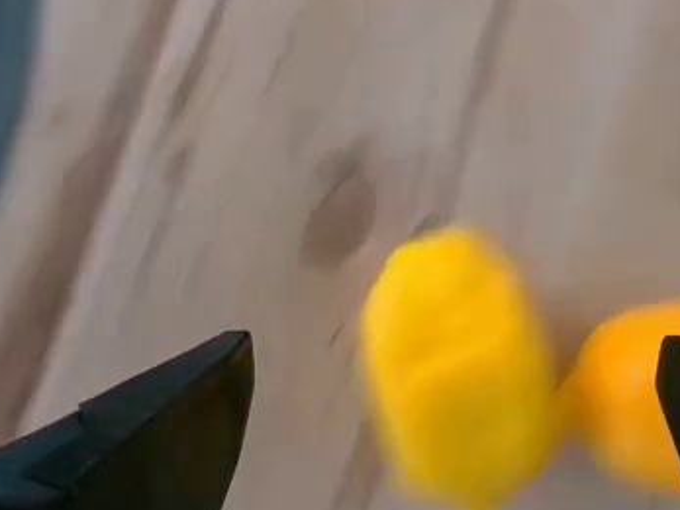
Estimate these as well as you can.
Which way, left or right, is the correct direction to pan the camera to centre the yellow lemon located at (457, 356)? Right.
To set a sponge in the opposite half of the image from the yellow lemon, should the robot put it in the right or left half? Left.
